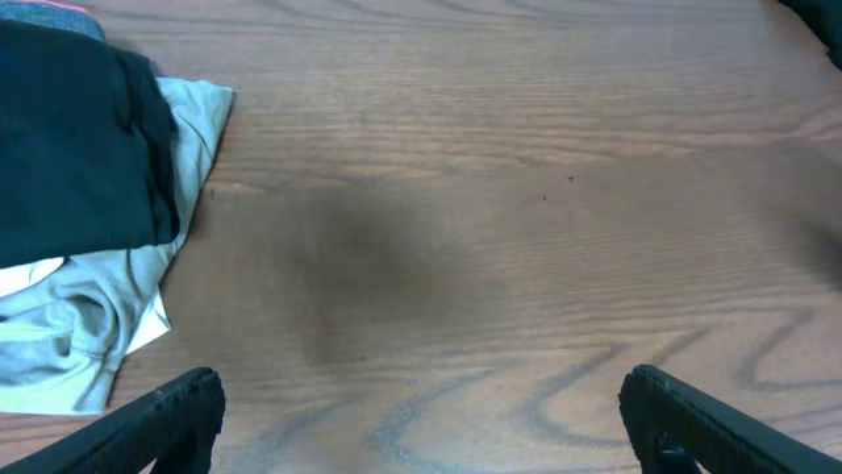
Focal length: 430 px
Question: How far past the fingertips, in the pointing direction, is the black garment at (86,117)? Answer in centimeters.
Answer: 21.4 cm

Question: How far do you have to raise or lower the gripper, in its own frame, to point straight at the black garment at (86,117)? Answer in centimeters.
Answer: 2.0 cm up

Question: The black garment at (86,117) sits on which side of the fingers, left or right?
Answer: left

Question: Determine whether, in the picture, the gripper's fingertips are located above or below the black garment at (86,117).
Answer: below

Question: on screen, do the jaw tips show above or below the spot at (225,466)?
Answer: above

